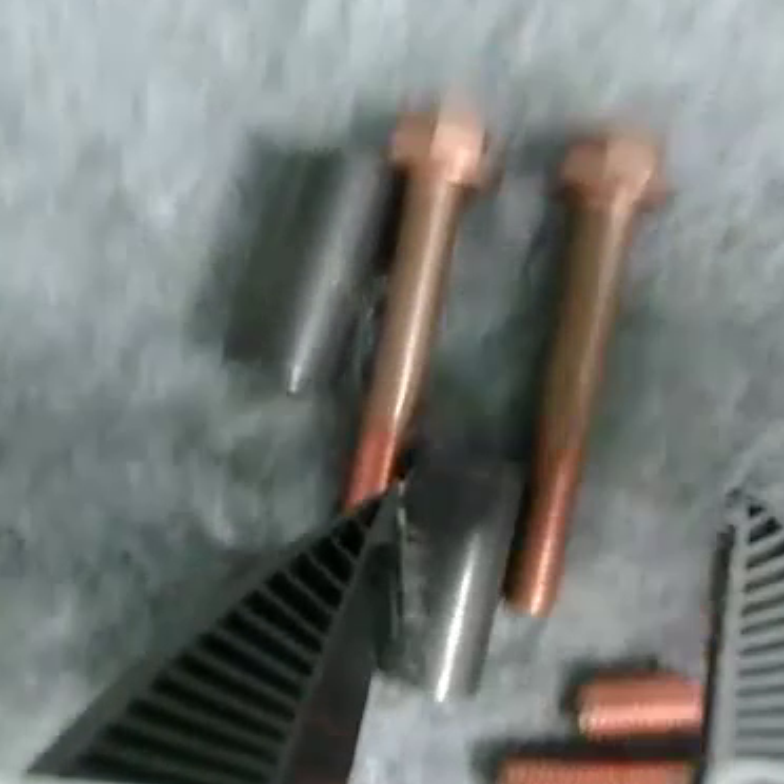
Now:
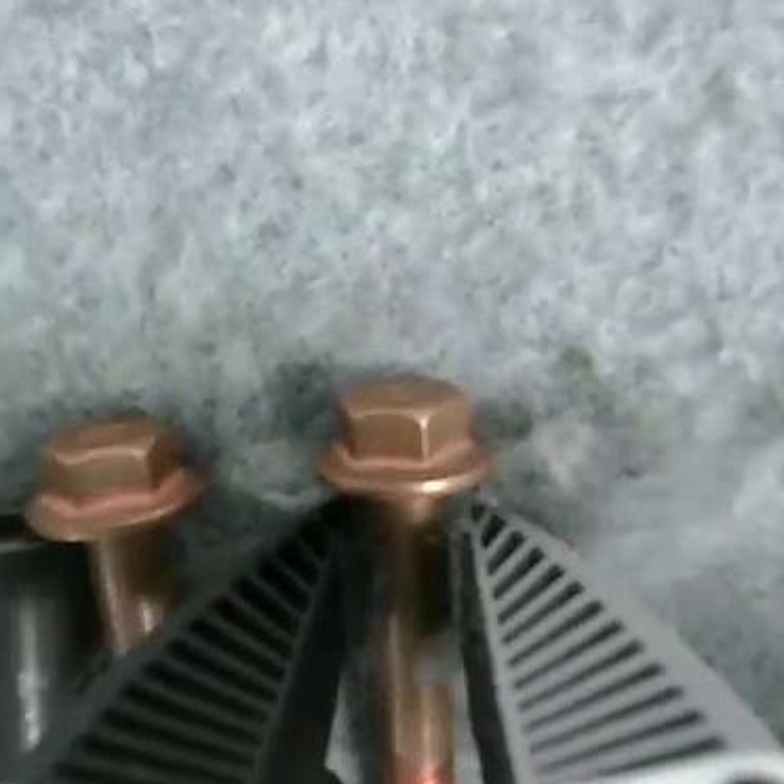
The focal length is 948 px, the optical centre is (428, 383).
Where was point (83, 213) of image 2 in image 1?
[412, 3]
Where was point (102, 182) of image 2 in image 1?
out of view
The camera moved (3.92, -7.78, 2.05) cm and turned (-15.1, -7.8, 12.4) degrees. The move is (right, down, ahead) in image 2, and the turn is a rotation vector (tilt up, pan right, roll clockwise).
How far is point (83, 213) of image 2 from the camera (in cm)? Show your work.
In image 1: (412, 3)
Lens distortion: small
Corrected for the turn = (412, 3) rotated by (15.1, 7.8, -12.4) degrees = (424, -328)
Disparity in y = -328 - 213 = -541 px
Pixels from centre = -328 - 383 = -711 px
Depth = (focal length * move down - pixels from centre * move ahead) / disparity = (948 * (-7.78) - (-711) * 2.05) / (-541) = (-7375.44 - (-1457.55)) / (-541) = -5917.89 / (-541) = 10.9 cm
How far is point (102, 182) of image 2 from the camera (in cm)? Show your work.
In image 1: out of view, so can't triangulate
Depth: about 10.8 cm
